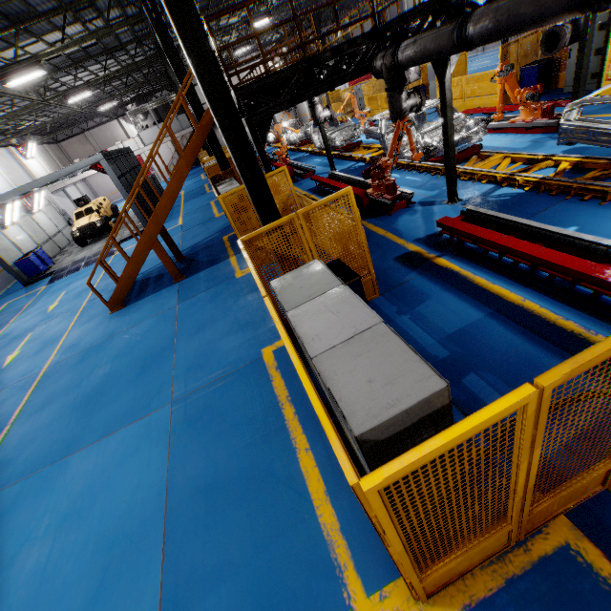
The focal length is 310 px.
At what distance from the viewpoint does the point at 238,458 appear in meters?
4.33

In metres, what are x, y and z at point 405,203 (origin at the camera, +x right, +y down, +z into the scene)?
(2.87, -2.93, 8.79)

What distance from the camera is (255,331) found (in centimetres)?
661

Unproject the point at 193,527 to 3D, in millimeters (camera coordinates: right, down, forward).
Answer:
(-1393, 2756, 3793)

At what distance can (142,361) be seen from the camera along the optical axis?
284 inches

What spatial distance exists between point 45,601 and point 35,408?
16.1 feet

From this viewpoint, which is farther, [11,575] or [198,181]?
[198,181]

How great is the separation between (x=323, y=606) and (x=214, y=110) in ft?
23.3

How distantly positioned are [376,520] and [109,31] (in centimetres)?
1867

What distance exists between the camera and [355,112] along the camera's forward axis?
62.4 ft

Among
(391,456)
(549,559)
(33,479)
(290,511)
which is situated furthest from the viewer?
(33,479)

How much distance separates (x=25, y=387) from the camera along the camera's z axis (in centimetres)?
822

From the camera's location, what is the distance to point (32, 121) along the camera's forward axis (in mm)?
27438

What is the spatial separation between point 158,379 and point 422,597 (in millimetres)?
5699

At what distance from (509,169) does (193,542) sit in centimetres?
1073

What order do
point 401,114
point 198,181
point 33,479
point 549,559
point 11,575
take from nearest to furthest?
point 549,559 < point 11,575 < point 33,479 < point 401,114 < point 198,181

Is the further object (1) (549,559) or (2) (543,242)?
(2) (543,242)

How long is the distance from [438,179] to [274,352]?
310 inches

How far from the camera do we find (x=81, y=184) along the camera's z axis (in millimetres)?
37625

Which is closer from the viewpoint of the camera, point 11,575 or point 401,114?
point 11,575

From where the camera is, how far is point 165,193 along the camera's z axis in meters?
9.16

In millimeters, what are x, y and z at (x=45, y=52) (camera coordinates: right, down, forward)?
(-10498, -10228, 12328)

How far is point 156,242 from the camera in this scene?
9711 mm
